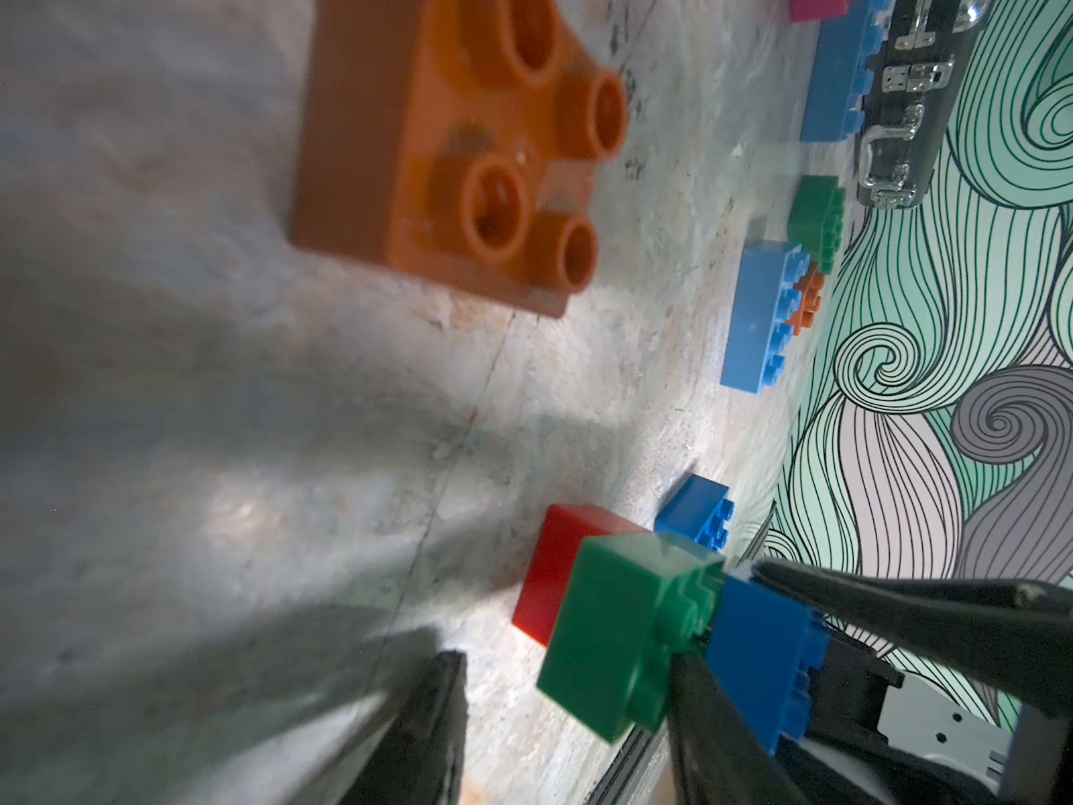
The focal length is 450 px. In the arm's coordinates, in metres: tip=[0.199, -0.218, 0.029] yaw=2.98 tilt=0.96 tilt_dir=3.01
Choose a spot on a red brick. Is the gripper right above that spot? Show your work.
Red brick: pixel (556, 564)
Going straight down, the gripper lands at: (564, 666)
Offset right in the image ≈ 0.020 m
Offset up in the image ≈ 0.002 m
Image right, in the arm's axes = (cos(yaw), sin(yaw)) = (cos(2.98), sin(2.98)) = (-0.987, 0.161)
Image up, in the arm's axes = (-sin(yaw), cos(yaw)) = (-0.161, -0.987)
Move = offset right × image right + offset up × image up = 0.020 × (-0.987, 0.161) + 0.002 × (-0.161, -0.987) = (-0.020, 0.001) m
Goal = tip + move = (0.199, -0.218) + (-0.020, 0.001) = (0.179, -0.217) m
Distance to move = √((-0.020)² + 0.001²) = 0.02002 m
Lined up (within 0.02 m)? 0.02002 ≥ 0.02, so no
